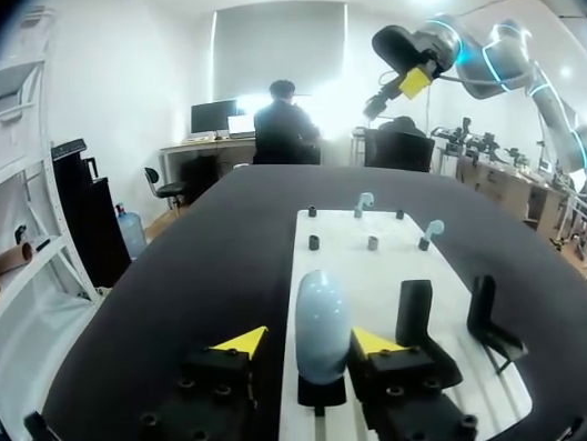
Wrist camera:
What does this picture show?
A gripper with yellow-tipped fingers holds a smooth pale blue object over a white board on a dark table, in a room with desks and a robot arm.
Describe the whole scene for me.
The view looks along a dark-covered table with a white board on it that carries small pegs, pale blue pieces and black holders. Behind it, a person in dark clothes sits at a desk with screens in front of a window with its blind down. White shelves stand on the left, and a robot arm with glowing blue rings reaches in from the upper right.
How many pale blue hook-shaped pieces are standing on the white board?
There are two of them.
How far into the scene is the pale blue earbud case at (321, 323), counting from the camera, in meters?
approximately 0.083 m
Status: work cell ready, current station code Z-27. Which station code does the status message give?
Station code Z-27.
